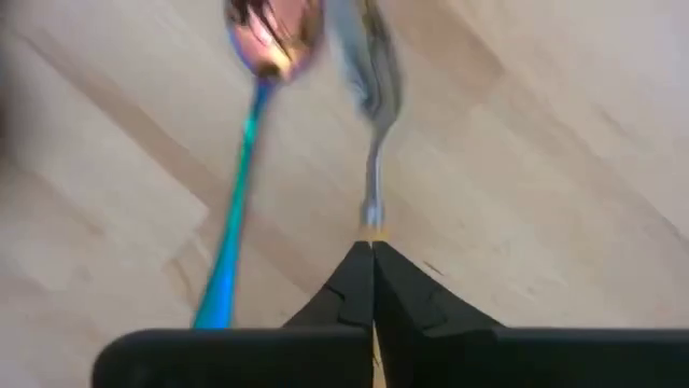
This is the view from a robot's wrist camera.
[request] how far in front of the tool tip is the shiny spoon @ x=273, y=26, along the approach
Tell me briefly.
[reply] 6.3 cm forward.
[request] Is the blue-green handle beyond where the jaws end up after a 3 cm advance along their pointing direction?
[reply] Yes
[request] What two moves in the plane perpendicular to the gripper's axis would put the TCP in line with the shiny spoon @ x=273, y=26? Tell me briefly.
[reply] It's 3.9 cm left and 7.0 cm up.
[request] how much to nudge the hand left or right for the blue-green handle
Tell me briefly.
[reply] 7.5 cm left, more or less.
